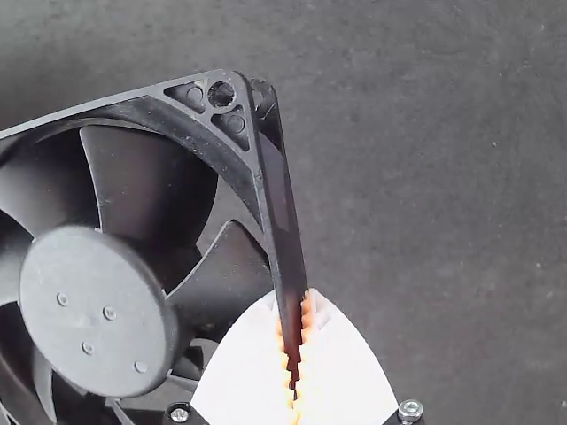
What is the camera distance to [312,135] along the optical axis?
9.34 inches

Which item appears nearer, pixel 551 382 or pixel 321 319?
pixel 321 319

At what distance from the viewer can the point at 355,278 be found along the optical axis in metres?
0.246

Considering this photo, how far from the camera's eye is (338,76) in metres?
0.230

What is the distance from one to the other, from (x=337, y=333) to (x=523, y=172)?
0.151 m

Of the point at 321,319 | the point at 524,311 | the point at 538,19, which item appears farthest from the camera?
the point at 524,311

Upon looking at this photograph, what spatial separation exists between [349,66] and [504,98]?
81 mm

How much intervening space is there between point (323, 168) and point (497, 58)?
0.109 m

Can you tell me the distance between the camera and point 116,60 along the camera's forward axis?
246 millimetres

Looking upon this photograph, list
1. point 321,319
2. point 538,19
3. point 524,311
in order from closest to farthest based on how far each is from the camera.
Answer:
point 321,319
point 538,19
point 524,311

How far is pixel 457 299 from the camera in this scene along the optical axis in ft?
0.781

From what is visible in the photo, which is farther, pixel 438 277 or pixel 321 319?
pixel 438 277

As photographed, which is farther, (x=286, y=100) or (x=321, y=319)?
(x=286, y=100)

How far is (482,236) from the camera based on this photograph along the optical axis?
231mm

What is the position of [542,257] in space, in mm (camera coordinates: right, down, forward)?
(134, 18, 227)

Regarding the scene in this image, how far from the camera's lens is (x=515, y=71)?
8.42 inches

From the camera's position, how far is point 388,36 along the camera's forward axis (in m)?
0.222

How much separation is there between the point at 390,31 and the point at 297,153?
0.258 ft

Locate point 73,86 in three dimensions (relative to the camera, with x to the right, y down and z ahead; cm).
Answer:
(-12.9, -8.2, 25.4)

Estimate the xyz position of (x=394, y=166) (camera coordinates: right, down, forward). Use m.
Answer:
(0.051, -0.027, 0.233)

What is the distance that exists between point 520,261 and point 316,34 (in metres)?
0.157

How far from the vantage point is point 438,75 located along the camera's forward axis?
22.1 centimetres

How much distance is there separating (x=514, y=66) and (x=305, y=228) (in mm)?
139
